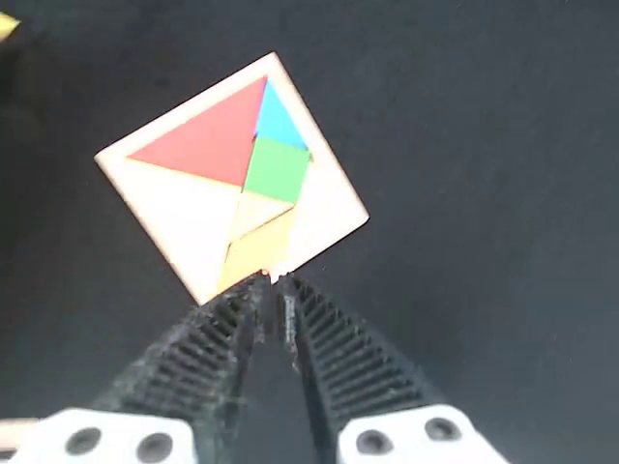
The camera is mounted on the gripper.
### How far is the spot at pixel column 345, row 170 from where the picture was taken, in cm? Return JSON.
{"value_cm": 28.9}

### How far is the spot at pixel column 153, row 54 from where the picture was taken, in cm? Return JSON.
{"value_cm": 25.3}

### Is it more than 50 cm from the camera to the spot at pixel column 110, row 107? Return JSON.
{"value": false}

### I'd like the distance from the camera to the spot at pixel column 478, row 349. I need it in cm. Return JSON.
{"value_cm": 32.5}

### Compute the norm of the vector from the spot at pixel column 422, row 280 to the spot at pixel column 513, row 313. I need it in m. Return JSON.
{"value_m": 0.081}

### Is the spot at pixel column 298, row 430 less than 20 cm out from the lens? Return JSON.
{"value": false}

